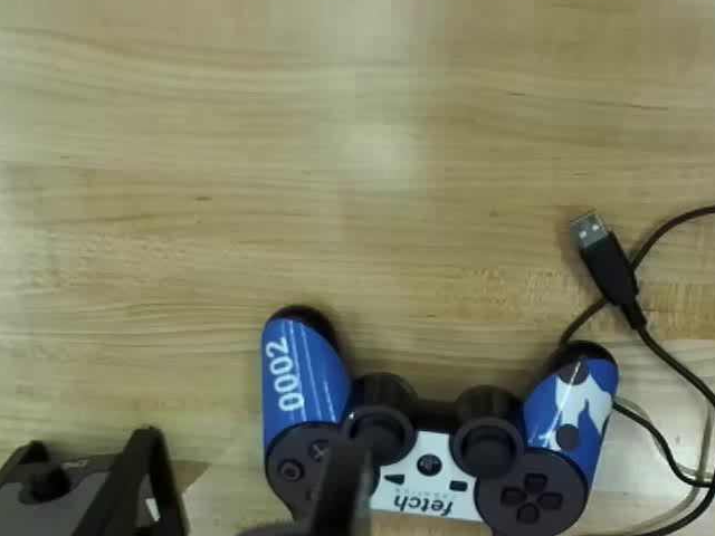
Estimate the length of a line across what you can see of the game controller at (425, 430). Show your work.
Real size: about 14.0 cm
Opposite edges: (262, 410), (599, 452)
Size in pixels = sqrt((599 - 262)^2 + (452 - 410)^2) = 340 px
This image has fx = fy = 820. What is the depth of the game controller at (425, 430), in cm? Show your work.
Distance = focal length * real size / size in pixels = 820 * 14.0 / 340 = 33.8 cm
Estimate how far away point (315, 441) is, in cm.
33.4
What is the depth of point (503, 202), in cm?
35.1
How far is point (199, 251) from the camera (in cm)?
35.6
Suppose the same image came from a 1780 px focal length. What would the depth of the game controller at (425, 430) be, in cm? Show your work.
Distance = focal length * real size / size in pixels = 1780 * 14.0 / 340 = 73.3 cm
